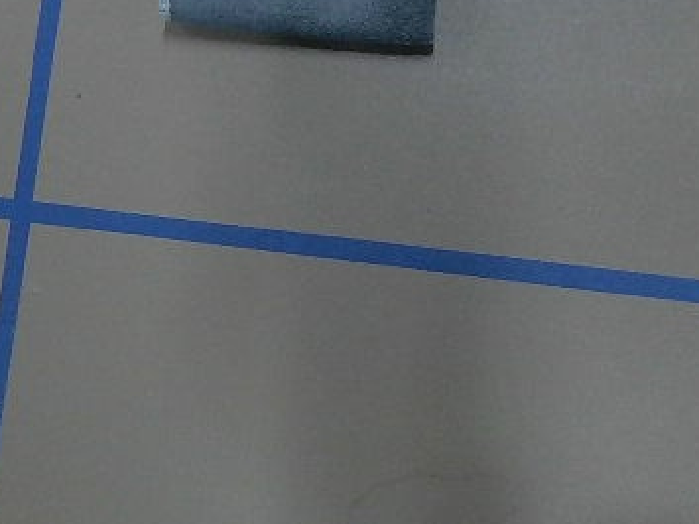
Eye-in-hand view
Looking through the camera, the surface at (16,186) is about 43.3 cm away.
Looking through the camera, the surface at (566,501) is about 39.1 cm away.
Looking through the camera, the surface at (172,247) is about 42.0 cm away.
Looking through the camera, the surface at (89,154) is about 42.7 cm away.
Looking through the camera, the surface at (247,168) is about 41.5 cm away.
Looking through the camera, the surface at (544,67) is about 39.4 cm away.
